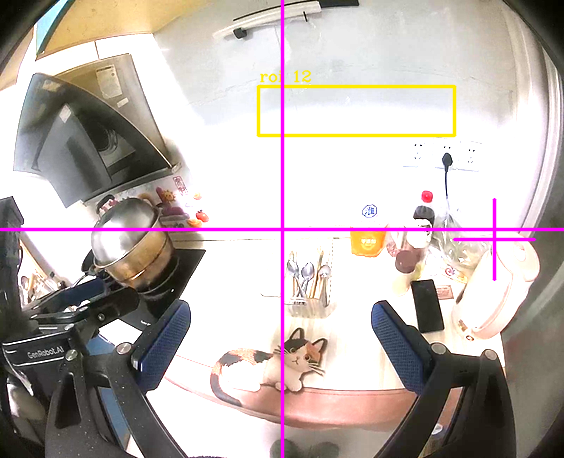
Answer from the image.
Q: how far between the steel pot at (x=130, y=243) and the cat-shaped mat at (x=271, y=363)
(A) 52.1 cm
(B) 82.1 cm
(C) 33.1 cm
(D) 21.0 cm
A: A
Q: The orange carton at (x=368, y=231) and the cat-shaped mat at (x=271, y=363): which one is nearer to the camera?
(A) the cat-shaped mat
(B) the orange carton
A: A
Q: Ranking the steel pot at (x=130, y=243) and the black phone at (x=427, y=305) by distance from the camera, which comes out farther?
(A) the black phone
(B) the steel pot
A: B
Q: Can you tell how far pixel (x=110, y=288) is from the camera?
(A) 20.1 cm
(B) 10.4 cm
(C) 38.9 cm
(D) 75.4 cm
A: D
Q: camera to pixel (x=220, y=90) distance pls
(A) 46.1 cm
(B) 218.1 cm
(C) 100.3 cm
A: A
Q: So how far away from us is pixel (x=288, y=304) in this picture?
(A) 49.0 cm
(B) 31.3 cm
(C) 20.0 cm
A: A
